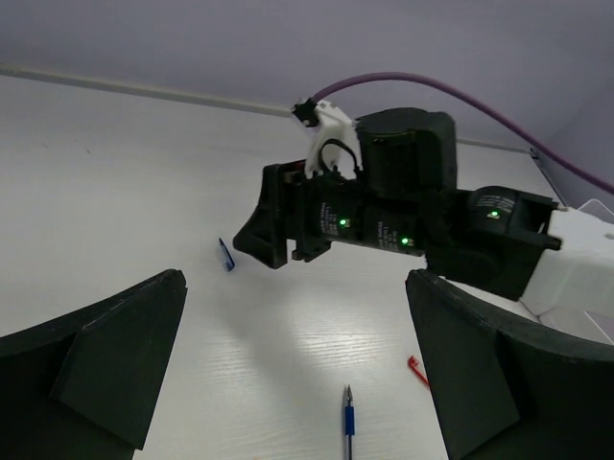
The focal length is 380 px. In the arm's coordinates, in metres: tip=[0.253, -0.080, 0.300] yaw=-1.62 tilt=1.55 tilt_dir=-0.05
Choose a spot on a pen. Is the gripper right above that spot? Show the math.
Pen: at (350, 430)
Where the gripper would land: (215, 424)
Offset right in the image ≈ 0.143 m
Offset up in the image ≈ 0.001 m
Image right, in the arm's axes = (cos(yaw), sin(yaw)) = (cos(-1.62), sin(-1.62)) = (-0.049, -0.999)
Image up, in the arm's axes = (-sin(yaw), cos(yaw)) = (0.999, -0.049)
Move = offset right × image right + offset up × image up = 0.143 × (-0.049, -0.999) + 0.001 × (0.999, -0.049) = (-0.006, -0.143) m
Goal = tip + move = (0.253, -0.080) + (-0.006, -0.143) = (0.247, -0.223) m
Length of the move = √((-0.006)² + (-0.143)²) = 0.143 m
Lined up (within 0.02 m)? 0.143 ≥ 0.02, so no
